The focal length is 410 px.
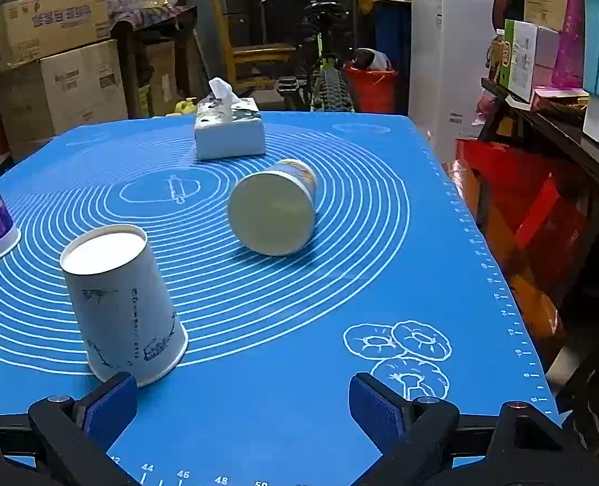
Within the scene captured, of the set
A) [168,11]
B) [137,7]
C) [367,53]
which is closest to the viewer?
[137,7]

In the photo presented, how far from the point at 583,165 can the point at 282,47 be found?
1879mm

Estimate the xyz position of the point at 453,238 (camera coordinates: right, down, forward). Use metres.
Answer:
(0.140, -0.007, 0.352)

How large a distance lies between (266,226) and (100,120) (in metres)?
1.155

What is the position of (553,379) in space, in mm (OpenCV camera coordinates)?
(549, 268, 710)

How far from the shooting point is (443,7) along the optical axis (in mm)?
1231

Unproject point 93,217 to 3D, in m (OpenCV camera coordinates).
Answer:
(-0.216, -0.030, 0.392)

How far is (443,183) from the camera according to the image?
454 millimetres

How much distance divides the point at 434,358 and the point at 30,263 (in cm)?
35.0

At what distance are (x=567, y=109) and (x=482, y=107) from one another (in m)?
0.556

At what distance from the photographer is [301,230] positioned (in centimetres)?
31.1

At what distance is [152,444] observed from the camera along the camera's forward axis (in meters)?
0.181

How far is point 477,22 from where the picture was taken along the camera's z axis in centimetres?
121.3

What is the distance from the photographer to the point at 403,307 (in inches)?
10.81

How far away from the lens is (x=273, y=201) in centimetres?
30.6

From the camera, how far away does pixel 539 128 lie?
2.647 feet

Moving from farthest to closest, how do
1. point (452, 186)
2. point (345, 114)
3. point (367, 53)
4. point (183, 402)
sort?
1. point (367, 53)
2. point (345, 114)
3. point (452, 186)
4. point (183, 402)

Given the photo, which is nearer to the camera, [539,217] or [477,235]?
[477,235]

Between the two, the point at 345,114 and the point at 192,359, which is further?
the point at 345,114

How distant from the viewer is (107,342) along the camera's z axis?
0.196m

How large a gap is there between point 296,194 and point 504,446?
0.814 feet

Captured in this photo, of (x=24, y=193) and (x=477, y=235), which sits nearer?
(x=477, y=235)

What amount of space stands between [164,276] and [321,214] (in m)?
0.157
